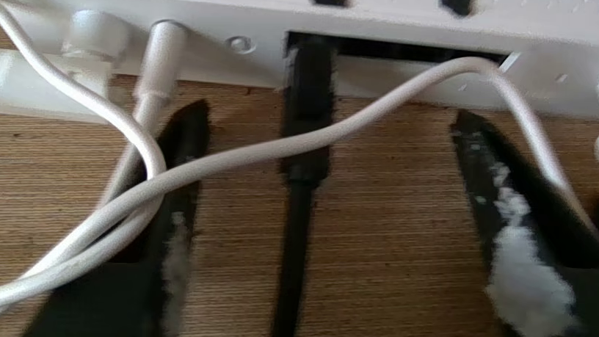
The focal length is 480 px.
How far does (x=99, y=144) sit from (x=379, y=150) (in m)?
0.08

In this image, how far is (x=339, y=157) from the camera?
0.462ft

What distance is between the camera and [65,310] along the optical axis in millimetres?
77

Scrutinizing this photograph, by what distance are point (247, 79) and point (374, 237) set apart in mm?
58

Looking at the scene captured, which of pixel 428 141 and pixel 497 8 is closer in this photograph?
pixel 497 8

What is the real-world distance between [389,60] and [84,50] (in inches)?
3.10

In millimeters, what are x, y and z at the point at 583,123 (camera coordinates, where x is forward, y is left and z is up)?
(148, -89, 14)

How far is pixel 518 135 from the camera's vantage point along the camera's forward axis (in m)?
0.14

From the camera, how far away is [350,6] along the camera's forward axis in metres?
0.11

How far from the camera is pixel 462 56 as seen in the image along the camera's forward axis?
4.94 inches

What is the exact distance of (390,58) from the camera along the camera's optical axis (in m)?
0.13

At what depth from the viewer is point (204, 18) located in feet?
0.38

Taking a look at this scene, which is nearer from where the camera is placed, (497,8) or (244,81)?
(497,8)

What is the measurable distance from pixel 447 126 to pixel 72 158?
111 mm

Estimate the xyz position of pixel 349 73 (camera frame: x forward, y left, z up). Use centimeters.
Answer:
(13.4, -1.4, 2.7)

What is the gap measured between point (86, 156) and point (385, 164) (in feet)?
0.28

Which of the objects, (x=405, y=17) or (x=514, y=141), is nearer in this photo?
(x=405, y=17)

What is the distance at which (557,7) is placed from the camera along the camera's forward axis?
114 mm

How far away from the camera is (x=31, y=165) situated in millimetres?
131

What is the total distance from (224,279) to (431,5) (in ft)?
0.29

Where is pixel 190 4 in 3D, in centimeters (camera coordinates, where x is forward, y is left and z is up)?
(11.3, 2.6, 4.0)
